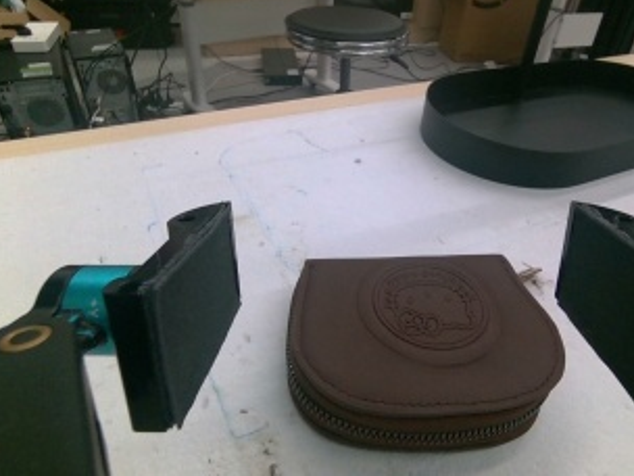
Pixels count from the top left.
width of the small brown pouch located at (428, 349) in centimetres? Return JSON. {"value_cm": 10.7}
